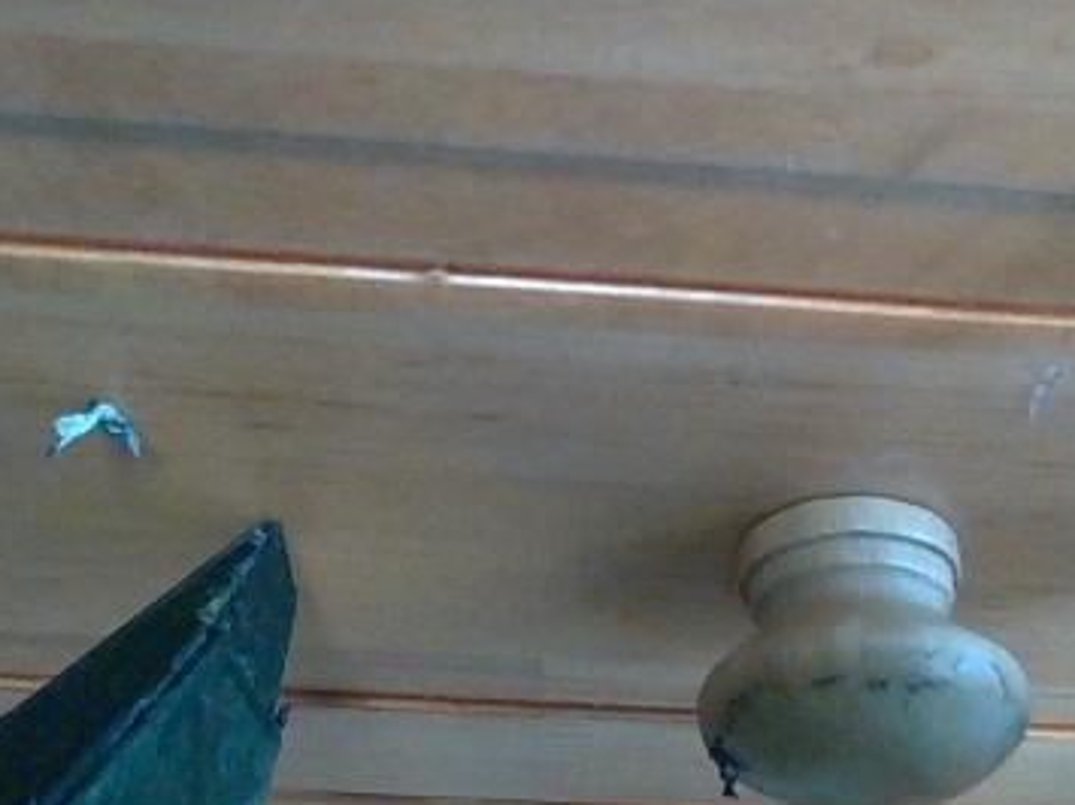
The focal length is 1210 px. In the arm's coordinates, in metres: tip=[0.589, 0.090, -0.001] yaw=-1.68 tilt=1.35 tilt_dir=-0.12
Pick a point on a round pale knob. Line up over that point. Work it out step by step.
Round pale knob: at (864, 667)
Where the gripper would land: (763, 547)
Offset right in the image ≈ 0.006 m
Offset up in the image ≈ -0.015 m
Image right, in the arm's axes = (cos(yaw), sin(yaw)) = (cos(-1.68), sin(-1.68)) = (-0.109, -0.994)
Image up, in the arm's axes = (-sin(yaw), cos(yaw)) = (0.994, -0.109)
Move = offset right * image right + offset up * image up = 0.006 * (-0.109, -0.994) + (-0.015) * (0.994, -0.109) = (-0.016, -0.004) m
Goal = tip + move = (0.589, 0.090) + (-0.016, -0.004) = (0.573, 0.086) m
Distance to move = sqrt((-0.016)^2 + (-0.004)^2) = 0.016 m
Lined up to begin with (within 0.02 m)? 0.016 < 0.02, so yes
